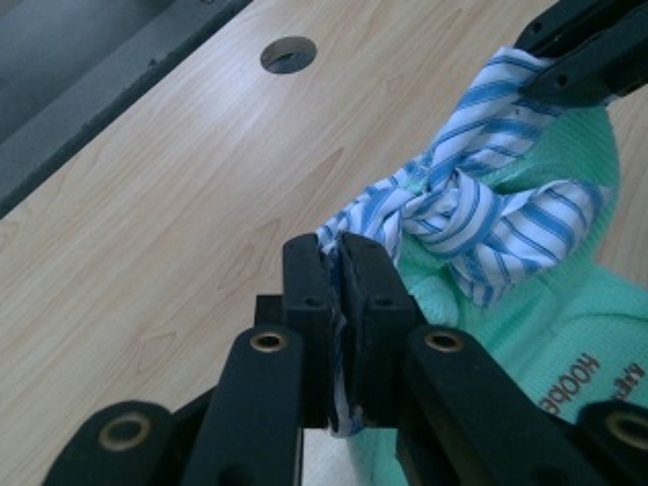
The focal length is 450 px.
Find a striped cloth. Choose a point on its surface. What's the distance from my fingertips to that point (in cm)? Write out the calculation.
Where the fingertips would meet: pixel (321, 275), depth ≈ 11.4 cm
Striped cloth: pixel (501, 236), depth ≈ 12.1 cm
Forward = object depth - fingertip depth = 12.1 - 11.4 = 0.7 cm
Right of the fingertips ≈ 5.0 cm
Down from the fingertips ≈ -1.0 cm
Straight-line distance = sqrt(forward^2 + right^2 + down^2) = sqrt(0.7^2 + 5.0^2 + (-1.0)^2) = 5.1 cm
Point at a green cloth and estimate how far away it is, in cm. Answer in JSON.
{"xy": [589, 339], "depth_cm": 21.5}
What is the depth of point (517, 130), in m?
0.136
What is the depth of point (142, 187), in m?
0.333
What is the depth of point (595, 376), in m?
0.208
